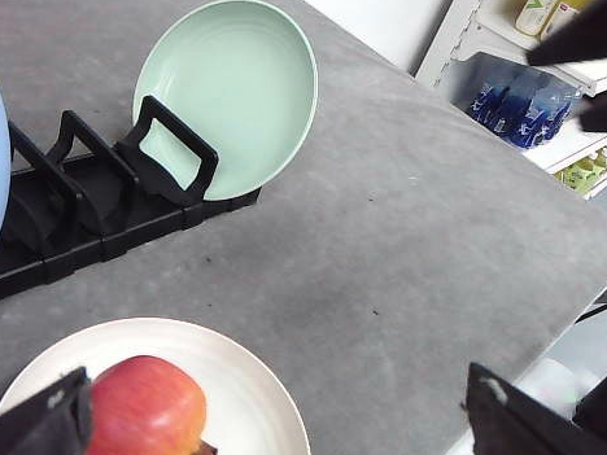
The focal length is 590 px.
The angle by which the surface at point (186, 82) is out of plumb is 33°.
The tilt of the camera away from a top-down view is 53°.
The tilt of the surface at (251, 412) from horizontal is 24°.
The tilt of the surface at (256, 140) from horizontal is 57°.
